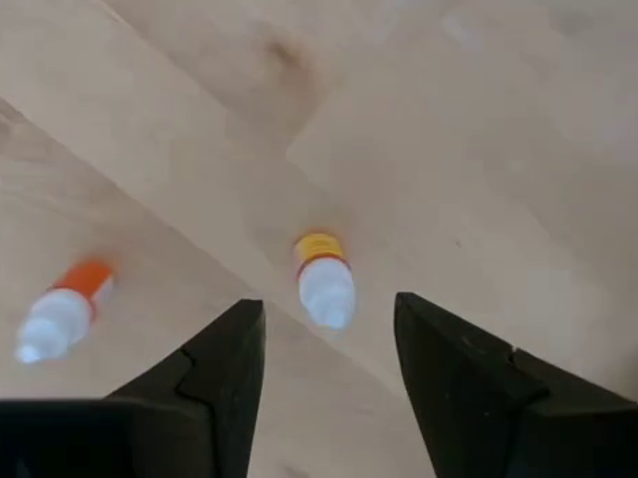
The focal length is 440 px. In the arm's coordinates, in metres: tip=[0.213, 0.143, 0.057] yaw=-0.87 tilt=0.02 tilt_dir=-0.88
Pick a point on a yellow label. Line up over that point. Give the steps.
Yellow label: pixel (318, 244)
Going straight down, the gripper lands at: (311, 222)
Offset right in the image ≈ 0.001 m
Offset up in the image ≈ -0.006 m
Image right, in the arm's axes = (cos(yaw), sin(yaw)) = (cos(-0.87), sin(-0.87)) = (0.645, -0.764)
Image up, in the arm's axes = (-sin(yaw), cos(yaw)) = (0.764, 0.645)
Move = offset right × image right + offset up × image up = 0.001 × (0.645, -0.764) + (-0.006) × (0.764, 0.645) = (-0.004, -0.005) m
Target = tip + move = (0.213, 0.143) + (-0.004, -0.005) = (0.209, 0.138) m
Distance to move = √((-0.004)² + (-0.005)²) = 0.006 m
Already lined up (within 0.02 m)? 0.006 < 0.02, so yes
